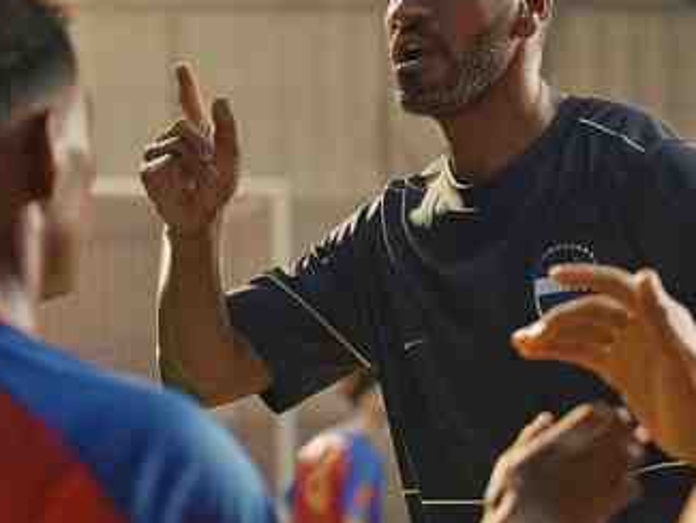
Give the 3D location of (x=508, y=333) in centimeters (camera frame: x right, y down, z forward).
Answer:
(31, 14, 390)

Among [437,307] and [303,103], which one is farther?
[303,103]

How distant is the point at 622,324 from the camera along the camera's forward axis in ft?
7.16

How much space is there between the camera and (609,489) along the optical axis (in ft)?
7.05

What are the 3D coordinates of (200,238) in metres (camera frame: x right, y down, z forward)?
(-0.29, -0.04, 3.91)

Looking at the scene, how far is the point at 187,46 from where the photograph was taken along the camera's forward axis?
21696 mm

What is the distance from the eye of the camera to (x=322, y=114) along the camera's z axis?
21675 millimetres

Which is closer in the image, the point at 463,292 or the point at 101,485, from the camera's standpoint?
the point at 101,485

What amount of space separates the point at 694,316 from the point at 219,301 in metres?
0.98

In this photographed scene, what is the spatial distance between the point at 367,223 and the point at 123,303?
9931 mm

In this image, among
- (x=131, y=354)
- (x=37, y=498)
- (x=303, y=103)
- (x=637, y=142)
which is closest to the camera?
(x=37, y=498)

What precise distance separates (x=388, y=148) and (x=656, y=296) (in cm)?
1949

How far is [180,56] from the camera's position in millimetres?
21935

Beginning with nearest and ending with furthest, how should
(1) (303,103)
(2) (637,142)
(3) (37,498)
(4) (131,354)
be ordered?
(3) (37,498)
(2) (637,142)
(4) (131,354)
(1) (303,103)

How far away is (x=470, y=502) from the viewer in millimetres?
3937

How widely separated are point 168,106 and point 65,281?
1937 cm

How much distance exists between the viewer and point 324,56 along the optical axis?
2172 centimetres

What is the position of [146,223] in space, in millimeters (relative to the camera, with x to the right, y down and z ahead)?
(-1452, -271, 14424)

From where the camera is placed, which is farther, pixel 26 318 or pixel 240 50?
pixel 240 50

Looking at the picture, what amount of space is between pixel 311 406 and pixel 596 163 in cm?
1241

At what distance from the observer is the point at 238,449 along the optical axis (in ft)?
6.33

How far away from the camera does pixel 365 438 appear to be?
31.4ft

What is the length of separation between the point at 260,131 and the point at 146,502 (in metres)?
19.8
